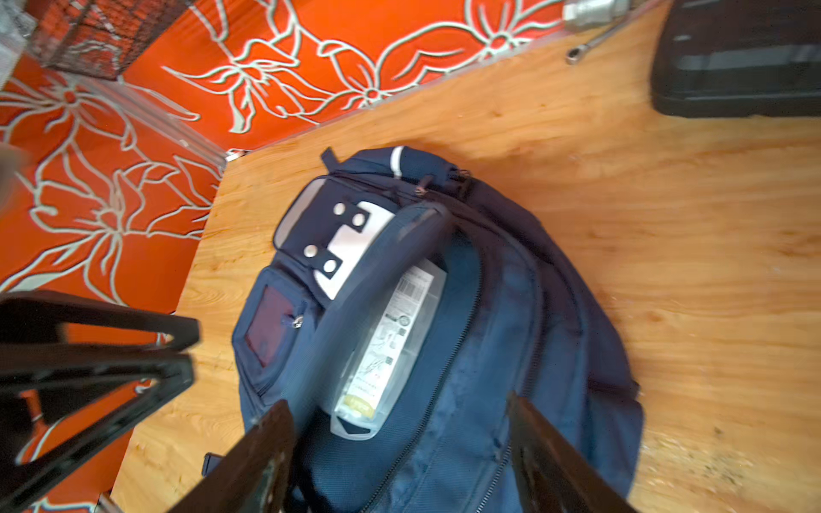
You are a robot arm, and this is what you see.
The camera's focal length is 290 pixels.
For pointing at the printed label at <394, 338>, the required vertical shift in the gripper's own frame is down.
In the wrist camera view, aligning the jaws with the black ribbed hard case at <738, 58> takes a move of 26 centimetres right and 11 centimetres up.
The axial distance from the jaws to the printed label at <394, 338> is 11 centimetres.
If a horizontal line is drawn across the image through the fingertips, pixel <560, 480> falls below it.
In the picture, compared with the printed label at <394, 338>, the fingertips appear lower.
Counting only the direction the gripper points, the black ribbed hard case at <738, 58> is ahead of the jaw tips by 19 centimetres.
